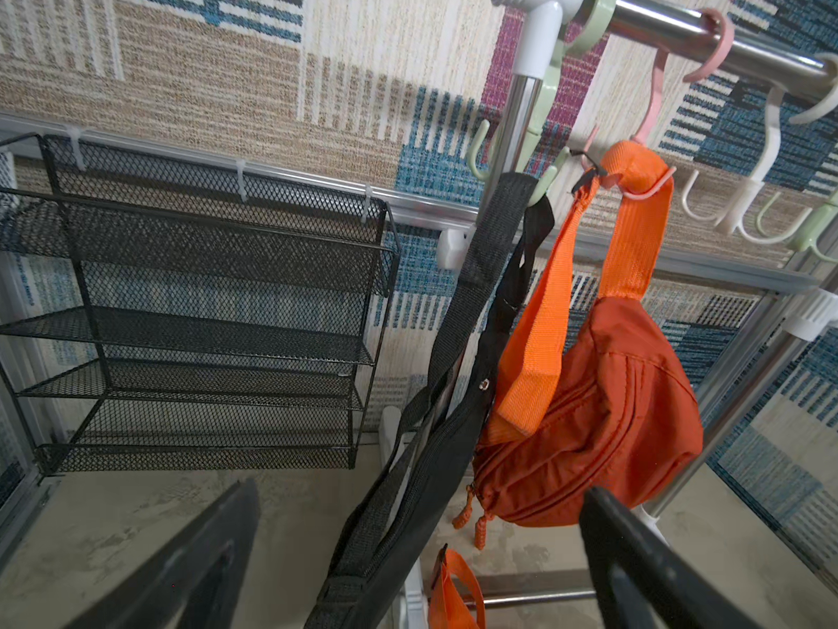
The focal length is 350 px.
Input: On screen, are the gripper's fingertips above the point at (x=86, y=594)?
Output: yes
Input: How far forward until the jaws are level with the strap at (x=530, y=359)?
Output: around 16.4 centimeters
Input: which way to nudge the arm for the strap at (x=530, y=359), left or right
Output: right
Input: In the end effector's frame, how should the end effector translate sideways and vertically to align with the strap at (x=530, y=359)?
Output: 8.5 centimeters to the right, then 7.0 centimeters down
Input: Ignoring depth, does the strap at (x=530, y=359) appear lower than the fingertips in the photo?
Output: no
